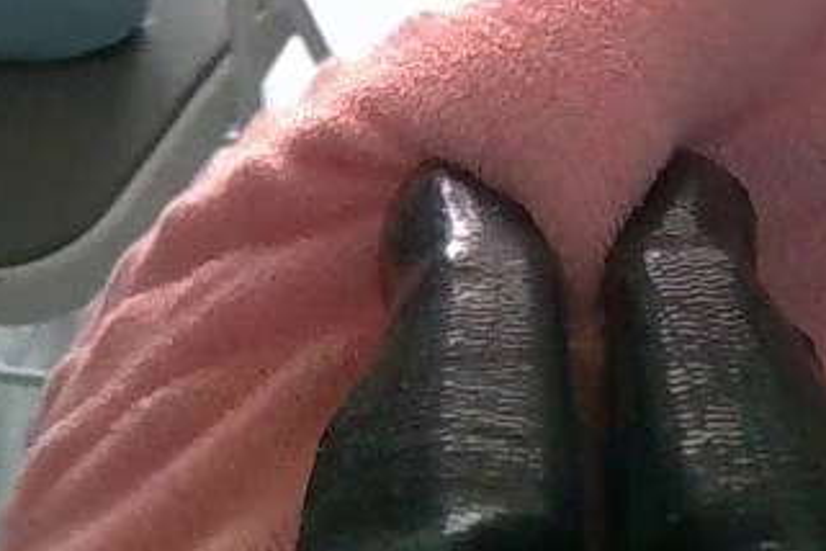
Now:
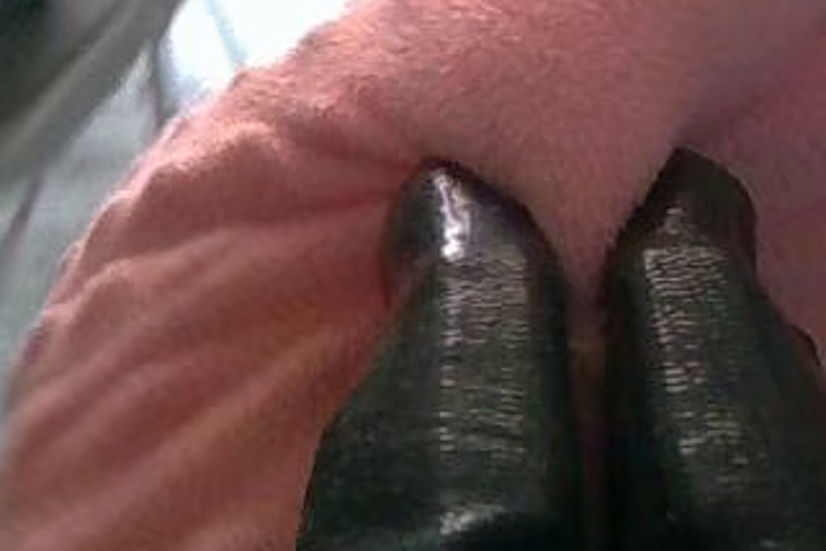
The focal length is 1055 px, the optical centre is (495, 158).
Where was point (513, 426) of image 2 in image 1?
on the gripper
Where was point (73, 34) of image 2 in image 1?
[162, 104]
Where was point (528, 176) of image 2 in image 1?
moved
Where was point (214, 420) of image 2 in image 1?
moved
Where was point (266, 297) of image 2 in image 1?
moved
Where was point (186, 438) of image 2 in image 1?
moved
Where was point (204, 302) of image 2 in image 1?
moved
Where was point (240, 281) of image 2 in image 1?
moved
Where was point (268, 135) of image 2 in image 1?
moved
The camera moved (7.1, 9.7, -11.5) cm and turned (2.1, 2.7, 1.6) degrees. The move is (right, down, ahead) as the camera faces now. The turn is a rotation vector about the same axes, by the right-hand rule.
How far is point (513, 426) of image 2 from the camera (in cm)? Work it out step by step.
Same point in image 1: it moves with the camera, so can't triangulate
Estimated depth ≈ 6.2 cm
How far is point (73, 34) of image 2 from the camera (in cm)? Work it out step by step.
Same point in image 1: (162, 104)
Lens distortion: small
With the camera's turn undone = (162, 104) rotated by (-2.1, -2.7, -1.6) degrees = (106, 152)
Shift in y = 152 - 34 = 118 px
Pixels from centre = 152 - 158 = -6 px
Depth = (focal length · move down - pixels from centre · move ahead) / shift = (1055 · 9.7 - (-6) · (-11.5)) / 118 = (10233.5 - 69) / 118 = 10164.5 / 118 = 86.1 cm
